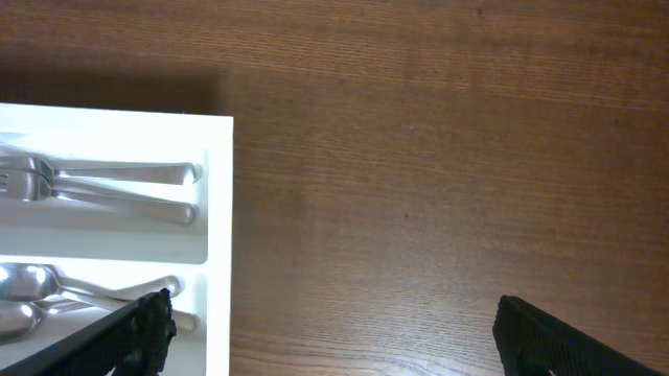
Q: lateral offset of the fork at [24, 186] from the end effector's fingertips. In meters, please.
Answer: Left: 0.272 m.
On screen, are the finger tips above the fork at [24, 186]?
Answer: No.
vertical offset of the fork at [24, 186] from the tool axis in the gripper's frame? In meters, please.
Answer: Down: 0.051 m.
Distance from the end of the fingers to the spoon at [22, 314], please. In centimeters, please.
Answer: ~35.6 cm.
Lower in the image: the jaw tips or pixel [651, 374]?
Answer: Pixel [651, 374].
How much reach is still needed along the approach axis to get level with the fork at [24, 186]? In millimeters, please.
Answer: ~195 mm.
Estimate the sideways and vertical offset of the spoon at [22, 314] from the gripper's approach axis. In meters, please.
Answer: Left: 0.279 m, then down: 0.159 m.
